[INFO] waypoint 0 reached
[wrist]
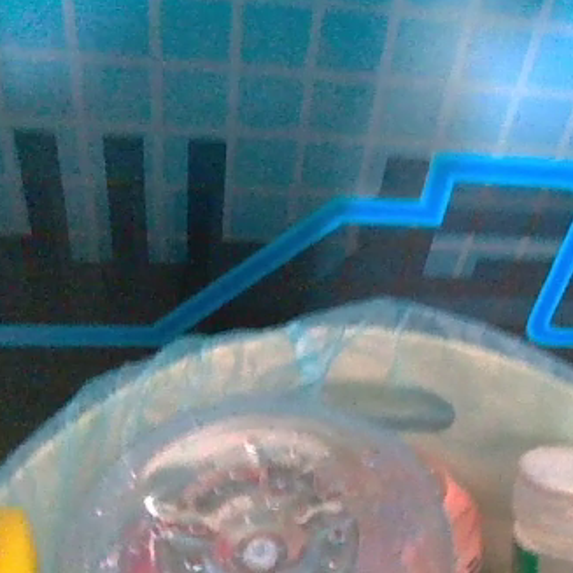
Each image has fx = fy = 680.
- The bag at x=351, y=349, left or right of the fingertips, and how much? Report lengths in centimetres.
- right by 0.4 centimeters
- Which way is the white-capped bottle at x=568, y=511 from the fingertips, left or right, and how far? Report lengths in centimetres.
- right by 7.8 centimeters
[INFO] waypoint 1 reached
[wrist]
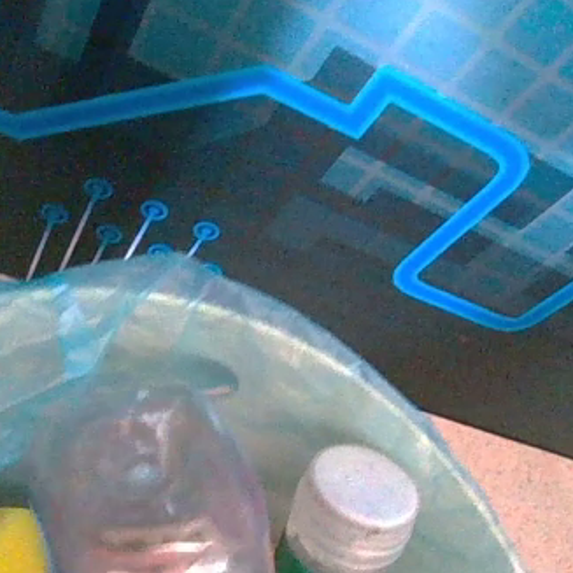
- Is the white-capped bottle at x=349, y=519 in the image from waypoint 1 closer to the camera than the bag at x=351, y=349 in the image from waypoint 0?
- yep
